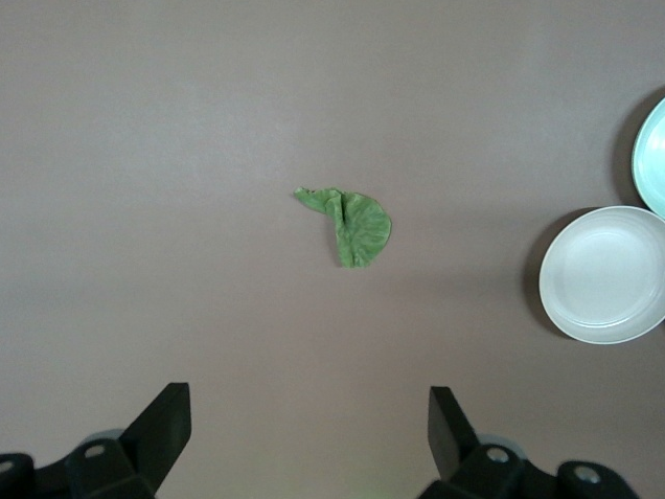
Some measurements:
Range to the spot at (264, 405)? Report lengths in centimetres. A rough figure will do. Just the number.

64

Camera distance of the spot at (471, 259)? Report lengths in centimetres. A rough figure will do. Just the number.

59

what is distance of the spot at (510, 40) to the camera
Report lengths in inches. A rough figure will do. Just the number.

21

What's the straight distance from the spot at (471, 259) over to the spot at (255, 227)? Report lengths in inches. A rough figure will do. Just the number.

12

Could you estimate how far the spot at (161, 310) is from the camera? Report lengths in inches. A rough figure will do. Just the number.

24

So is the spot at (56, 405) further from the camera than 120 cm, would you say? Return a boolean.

false

